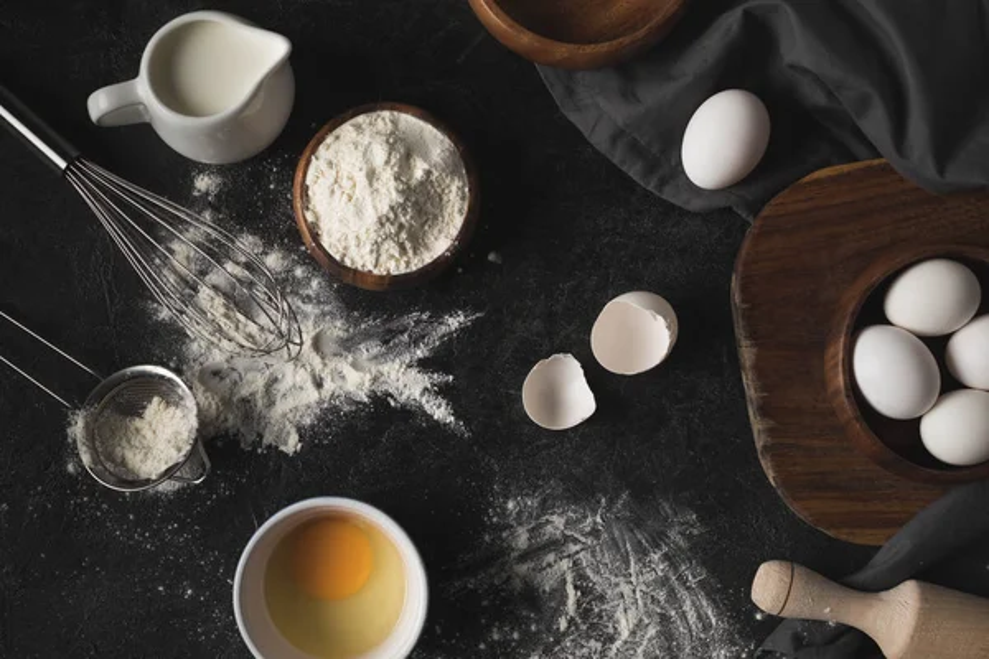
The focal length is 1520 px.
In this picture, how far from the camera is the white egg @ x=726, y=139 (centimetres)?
83.9 centimetres
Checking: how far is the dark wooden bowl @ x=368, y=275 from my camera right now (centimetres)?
86.2 centimetres
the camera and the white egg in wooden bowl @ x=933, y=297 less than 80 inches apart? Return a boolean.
true
